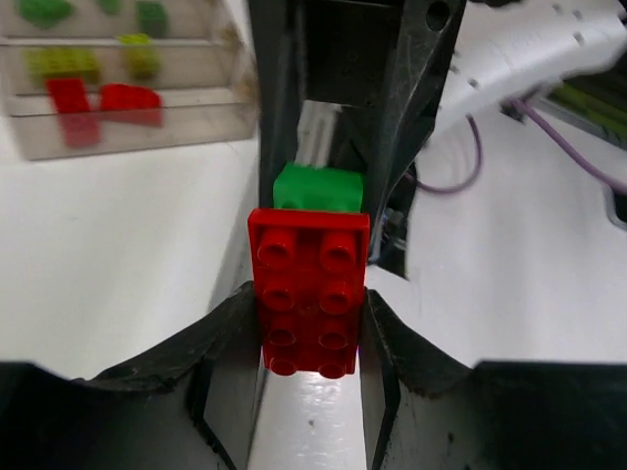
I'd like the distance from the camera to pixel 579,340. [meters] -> ~0.525 m.
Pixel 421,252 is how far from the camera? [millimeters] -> ~509 mm.
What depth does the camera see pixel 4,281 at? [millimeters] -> ~348 mm.
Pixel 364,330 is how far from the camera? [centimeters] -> ~11.8 cm.
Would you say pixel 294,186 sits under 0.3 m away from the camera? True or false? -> True.
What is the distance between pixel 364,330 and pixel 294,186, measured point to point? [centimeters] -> ~6.1 cm.
